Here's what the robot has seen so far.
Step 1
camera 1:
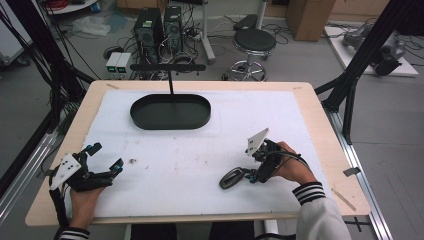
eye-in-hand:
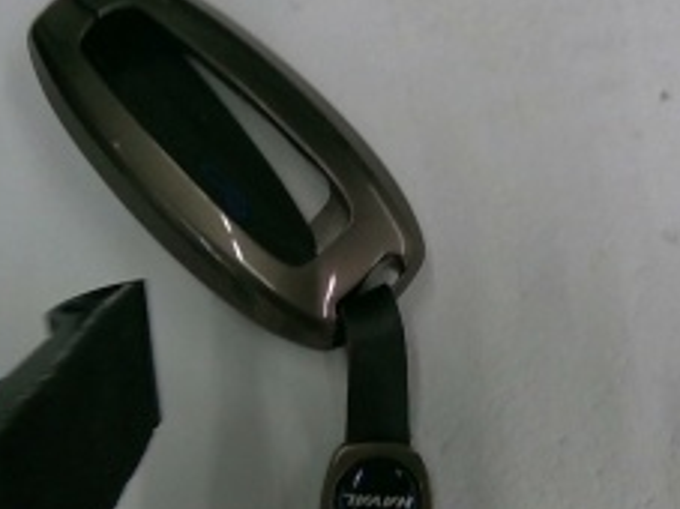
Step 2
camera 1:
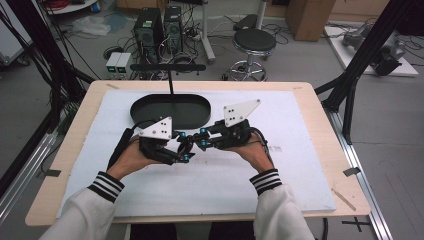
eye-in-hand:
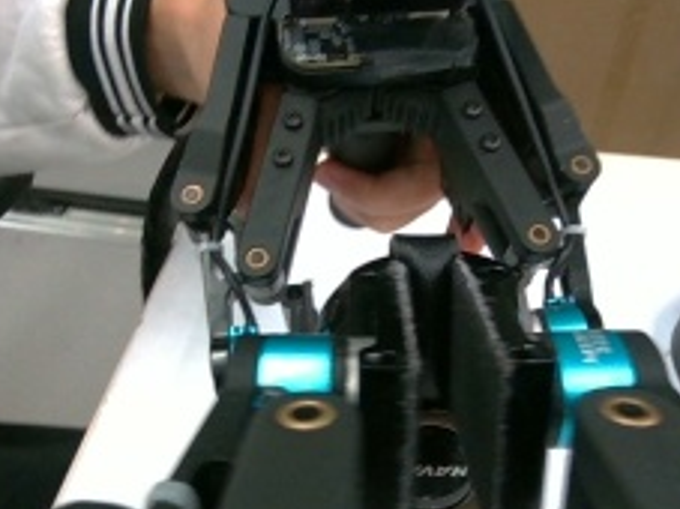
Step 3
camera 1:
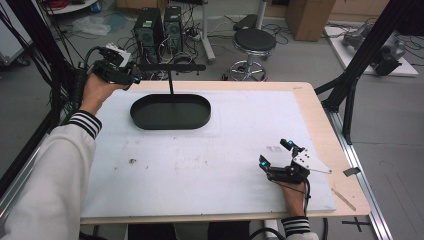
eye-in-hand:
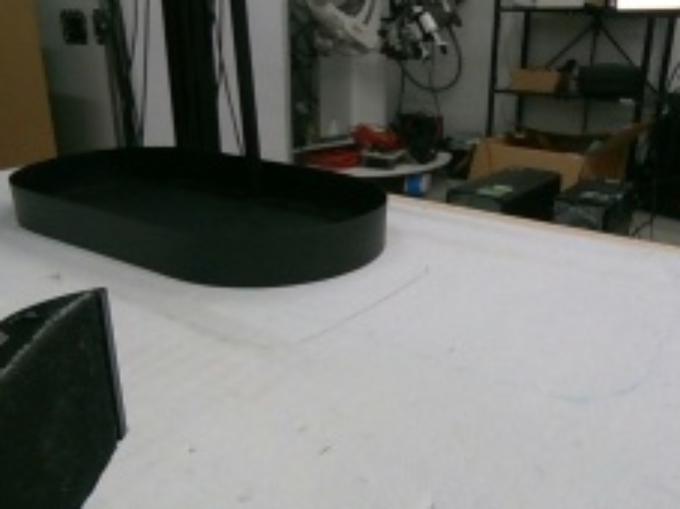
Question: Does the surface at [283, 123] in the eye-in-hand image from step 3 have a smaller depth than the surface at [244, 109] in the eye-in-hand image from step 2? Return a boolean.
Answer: False

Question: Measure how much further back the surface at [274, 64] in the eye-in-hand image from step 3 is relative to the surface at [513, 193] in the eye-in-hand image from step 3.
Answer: ~61.5 cm.

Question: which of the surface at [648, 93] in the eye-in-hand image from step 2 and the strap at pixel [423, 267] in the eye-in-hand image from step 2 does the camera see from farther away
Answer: The surface at [648, 93] in the eye-in-hand image from step 2.

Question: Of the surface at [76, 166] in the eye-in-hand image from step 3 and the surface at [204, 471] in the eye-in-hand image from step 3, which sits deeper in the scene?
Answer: The surface at [76, 166] in the eye-in-hand image from step 3.

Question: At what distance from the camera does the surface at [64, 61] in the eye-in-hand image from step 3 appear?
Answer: ~243.5 cm.

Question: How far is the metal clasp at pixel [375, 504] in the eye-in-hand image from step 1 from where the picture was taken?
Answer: ~11.1 cm.

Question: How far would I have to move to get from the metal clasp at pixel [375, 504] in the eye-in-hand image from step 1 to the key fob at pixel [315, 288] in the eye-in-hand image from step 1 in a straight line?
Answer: ~3.9 cm.

